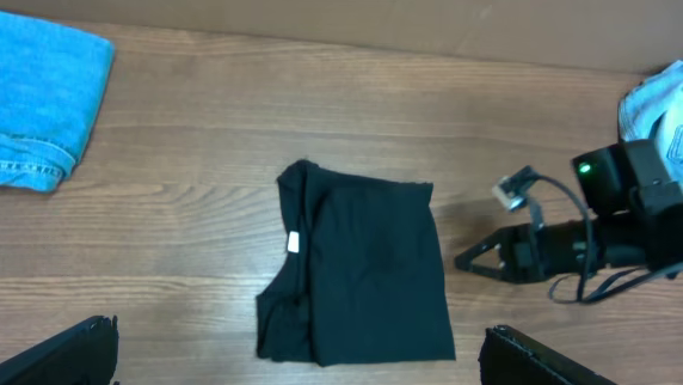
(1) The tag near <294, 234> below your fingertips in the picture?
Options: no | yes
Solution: no
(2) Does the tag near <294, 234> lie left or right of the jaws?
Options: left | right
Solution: left
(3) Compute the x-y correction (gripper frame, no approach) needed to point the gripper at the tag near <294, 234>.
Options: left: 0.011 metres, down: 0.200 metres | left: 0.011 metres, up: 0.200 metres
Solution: left: 0.011 metres, down: 0.200 metres
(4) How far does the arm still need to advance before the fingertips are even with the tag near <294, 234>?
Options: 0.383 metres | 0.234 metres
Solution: 0.383 metres
